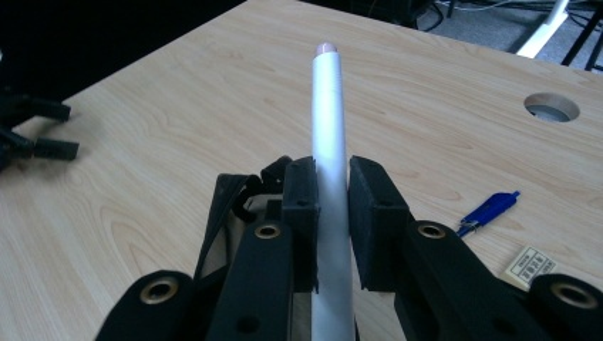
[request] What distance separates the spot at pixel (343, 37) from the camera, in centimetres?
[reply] It's about 47.8 centimetres away.
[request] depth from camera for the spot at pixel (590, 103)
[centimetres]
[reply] Maybe 32.6 centimetres.
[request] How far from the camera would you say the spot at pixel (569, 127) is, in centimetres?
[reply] Estimated at 30.8 centimetres.
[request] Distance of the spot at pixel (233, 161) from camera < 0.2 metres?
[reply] No
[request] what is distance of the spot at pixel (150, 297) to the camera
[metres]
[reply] Roughly 0.058 metres from the viewpoint.
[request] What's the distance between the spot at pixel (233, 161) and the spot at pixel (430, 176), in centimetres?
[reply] About 20.2 centimetres, straight-line.
